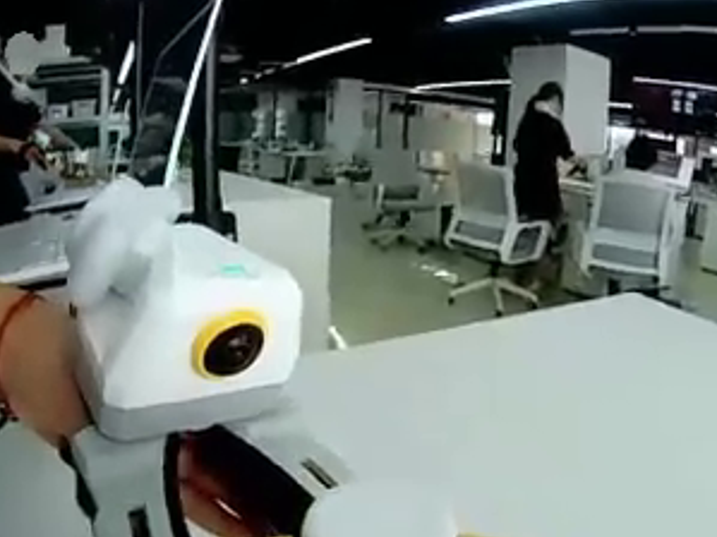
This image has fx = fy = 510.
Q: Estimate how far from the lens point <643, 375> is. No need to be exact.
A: about 54 cm
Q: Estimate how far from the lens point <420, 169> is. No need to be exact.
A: about 469 cm
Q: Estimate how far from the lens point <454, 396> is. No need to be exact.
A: about 50 cm
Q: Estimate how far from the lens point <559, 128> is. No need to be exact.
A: about 317 cm
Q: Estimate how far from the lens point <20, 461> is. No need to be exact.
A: about 33 cm
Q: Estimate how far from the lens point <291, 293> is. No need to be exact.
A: about 16 cm
